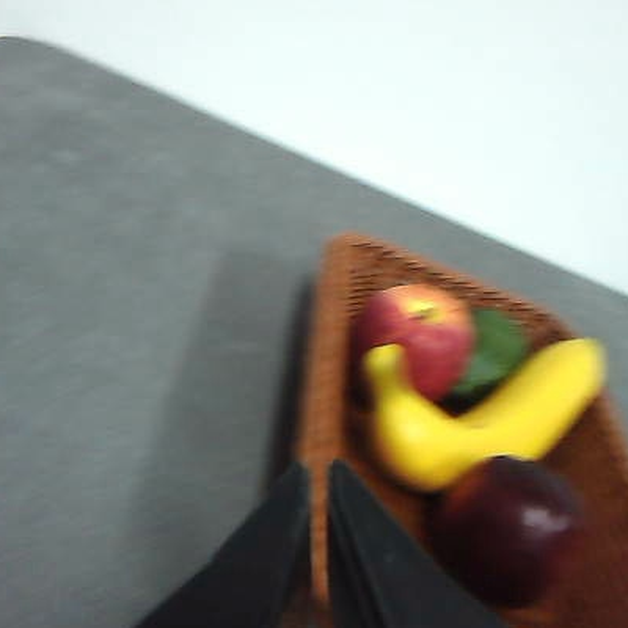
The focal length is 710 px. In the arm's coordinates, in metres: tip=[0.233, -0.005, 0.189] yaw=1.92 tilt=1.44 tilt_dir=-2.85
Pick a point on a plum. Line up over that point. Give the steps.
Plum: at (507, 525)
Where the gripper would land: below the picture
Offset right in the picture ~ 0.130 m
Offset up in the picture ~ 0.136 m
Picture right, in the arm's axes = (cos(yaw), sin(yaw)) = (cos(1.92), sin(1.92)) = (-0.342, 0.940)
Picture up, in the arm's axes = (-sin(yaw), cos(yaw)) = (-0.940, -0.342)
Move = offset right * picture right + offset up * picture up = 0.130 * (-0.342, 0.940) + 0.136 * (-0.940, -0.342) = (-0.172, 0.076) m
New position = tip + move = (0.233, -0.005) + (-0.172, 0.076) = (0.061, 0.071) m
Length of the move = sqrt((-0.172)**2 + 0.076**2) = 0.188 m
Already lined up (within 0.02 m)? 0.188 >= 0.02, so no
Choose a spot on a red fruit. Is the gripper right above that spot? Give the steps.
Red fruit: at (416, 335)
Where the gripper would land: below the picture
Offset right in the picture ~ 0.088 m
Offset up in the picture ~ 0.237 m
Picture right, in the arm's axes = (cos(yaw), sin(yaw)) = (cos(1.92), sin(1.92)) = (-0.342, 0.940)
Picture up, in the arm's axes = (-sin(yaw), cos(yaw)) = (-0.940, -0.342)
Move = offset right * picture right + offset up * picture up = 0.088 * (-0.342, 0.940) + 0.237 * (-0.940, -0.342) = (-0.253, 0.002) m
New position = tip + move = (0.233, -0.005) + (-0.253, 0.002) = (-0.020, -0.003) m
Length of the move = sqrt((-0.253)**2 + 0.002**2) = 0.253 m
Lined up (within 0.02 m)? 0.253 >= 0.02, so no
